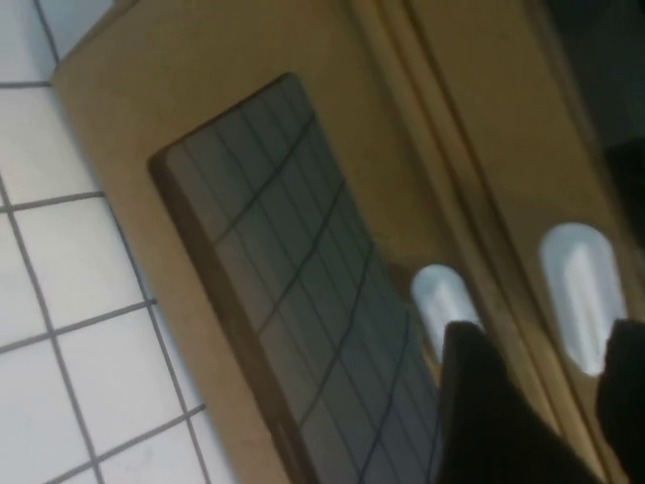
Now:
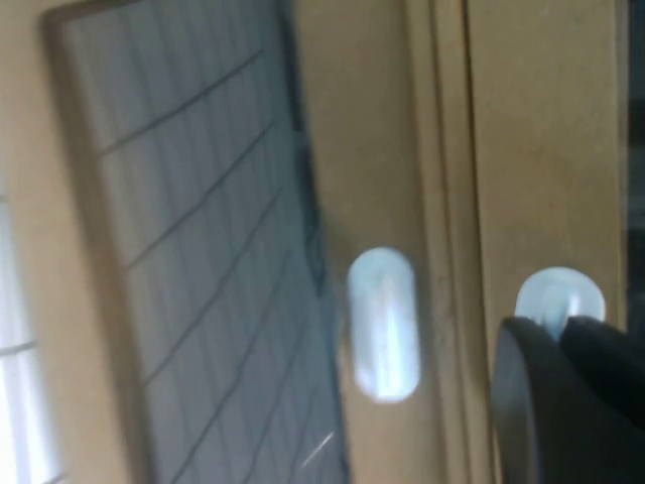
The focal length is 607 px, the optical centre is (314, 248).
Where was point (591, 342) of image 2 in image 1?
on the gripper
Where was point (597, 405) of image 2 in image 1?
on the gripper
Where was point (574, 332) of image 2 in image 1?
on the gripper
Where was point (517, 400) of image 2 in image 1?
on the gripper
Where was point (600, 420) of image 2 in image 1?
on the gripper
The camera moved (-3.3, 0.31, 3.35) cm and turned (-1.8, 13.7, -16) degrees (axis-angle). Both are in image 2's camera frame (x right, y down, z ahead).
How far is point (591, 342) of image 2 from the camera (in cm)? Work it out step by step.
Match in image 1: it moves with the camera, so can't triangulate
Depth by eye ≈ 10.4 cm
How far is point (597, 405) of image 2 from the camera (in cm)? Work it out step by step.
Match in image 1: it moves with the camera, so can't triangulate
Depth by eye ≈ 8.3 cm
